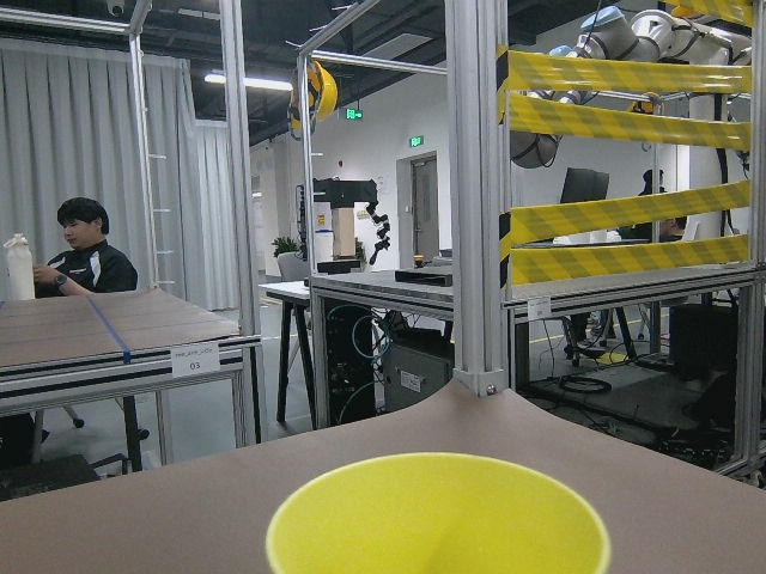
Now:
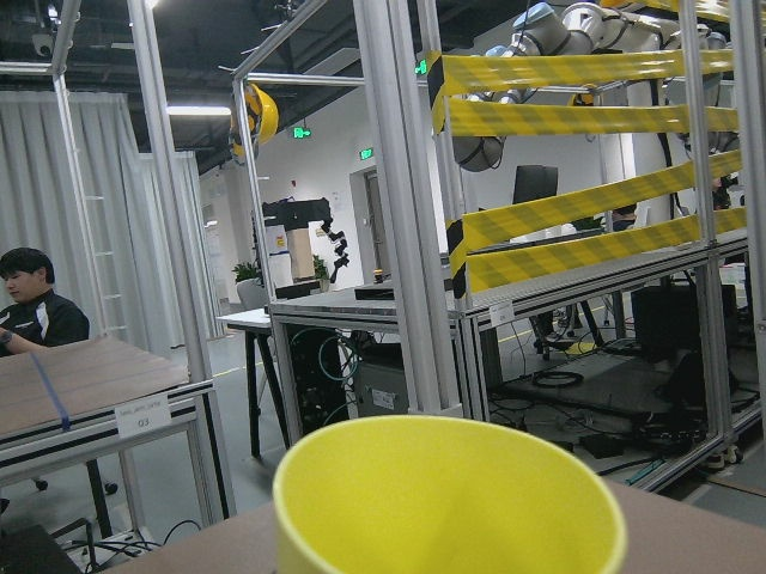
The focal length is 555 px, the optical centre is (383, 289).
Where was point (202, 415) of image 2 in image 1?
[248, 366]
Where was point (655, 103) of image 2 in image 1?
[717, 118]
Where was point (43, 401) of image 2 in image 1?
[103, 336]
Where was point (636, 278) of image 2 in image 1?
[678, 290]
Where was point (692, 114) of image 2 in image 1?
[754, 132]
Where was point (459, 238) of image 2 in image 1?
[505, 230]
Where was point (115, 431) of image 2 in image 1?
[169, 369]
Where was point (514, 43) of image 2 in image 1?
[579, 44]
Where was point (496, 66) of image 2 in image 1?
[559, 65]
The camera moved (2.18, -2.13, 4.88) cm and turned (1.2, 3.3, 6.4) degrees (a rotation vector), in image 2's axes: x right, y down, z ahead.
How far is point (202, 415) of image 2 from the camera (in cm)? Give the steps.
Same point in image 1: (248, 366)
Lens distortion: small
With the camera's turn undone = (248, 366) rotated by (-1.2, -3.3, -6.4) degrees = (223, 396)
Shift in x = 223 − 202 = 21 px
Pixels from centre = 223 − 383 = -160 px
Depth = (focal length × move right − pixels from centre × move ahead) ÷ shift = (555 × 2.18 − (-160) × 4.88) ÷ 21 = (1209.9 − (-780.8)) ÷ 21 = 1990.7 ÷ 21 = 94.8 cm
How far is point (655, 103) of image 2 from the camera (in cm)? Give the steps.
Same point in image 1: (717, 118)
Lens distortion: small
With the camera's turn undone = (717, 118) rotated by (-1.2, -3.3, -6.4) degrees = (653, 103)
Shift in x = 653 − 655 = -2 px, too small to triangulate
Depth ≈ 198.1 cm
